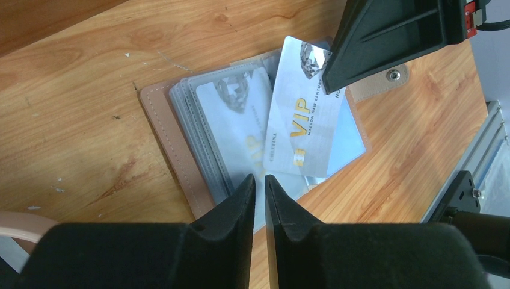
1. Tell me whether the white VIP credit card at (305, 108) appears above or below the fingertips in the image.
Above
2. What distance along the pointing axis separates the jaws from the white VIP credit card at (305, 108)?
Around 0.051 m
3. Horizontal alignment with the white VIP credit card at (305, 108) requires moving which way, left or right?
Right
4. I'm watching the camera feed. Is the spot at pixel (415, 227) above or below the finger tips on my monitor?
Below
